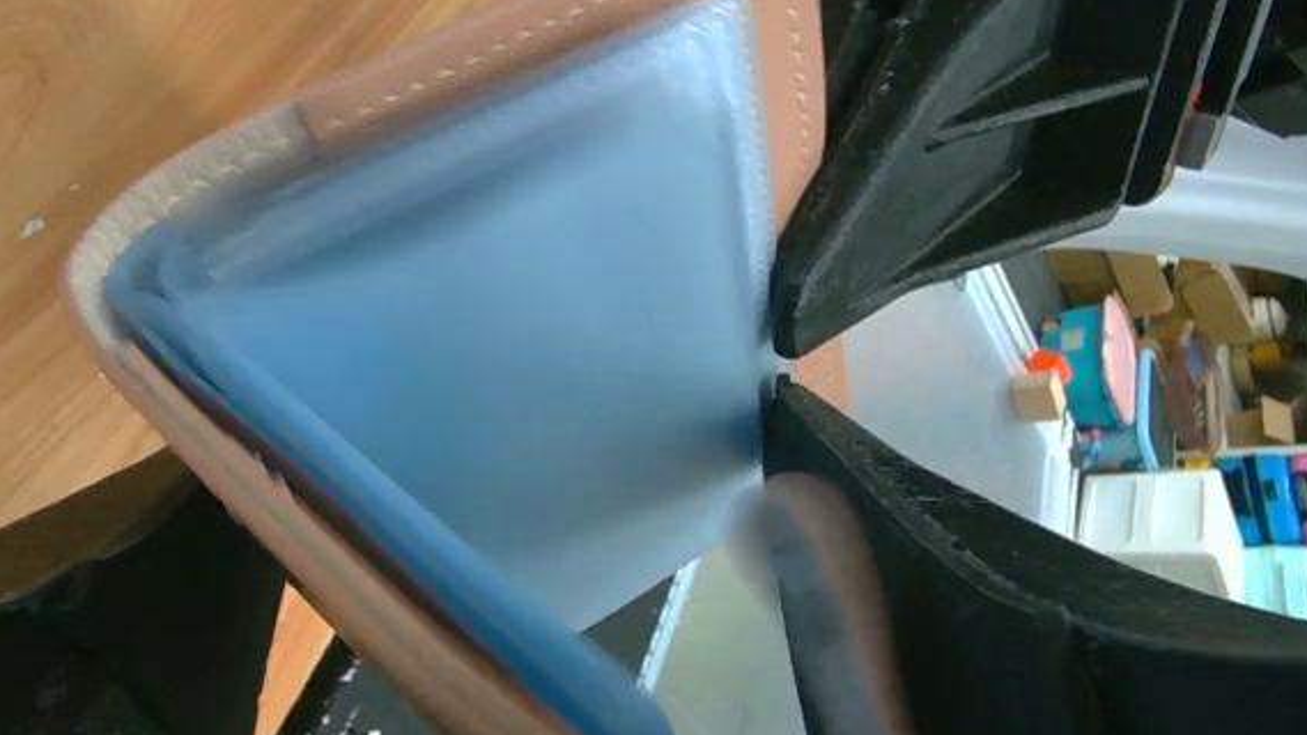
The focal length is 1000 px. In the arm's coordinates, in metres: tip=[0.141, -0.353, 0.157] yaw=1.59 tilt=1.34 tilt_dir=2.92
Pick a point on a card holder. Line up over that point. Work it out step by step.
Card holder: at (458, 407)
Going straight down, the gripper lands at: (111, 490)
Offset right in the picture ≈ -0.035 m, ignoring height (the point only appears right of the landing spot because of the viewpoint)
Offset up in the picture ≈ -0.010 m, ignoring height (the point only appears above the landing spot because of the viewpoint)
Picture right, in the arm's axes = (cos(yaw), sin(yaw)) = (cos(1.59), sin(1.59)) = (-0.019, 1.000)
Picture up, in the arm's axes = (-sin(yaw), cos(yaw)) = (-1.000, -0.019)
Move = offset right · picture right + offset up · picture up = -0.035 · (-0.019, 1.000) + (-0.010) · (-1.000, -0.019) = (0.011, -0.035) m
Target = tip + move = (0.141, -0.353) + (0.011, -0.035) = (0.152, -0.388) m
Length of the move = √(0.011² + (-0.035)²) = 0.037 m
Already lined up (within 0.02 m)? 0.037 ≥ 0.02, so no
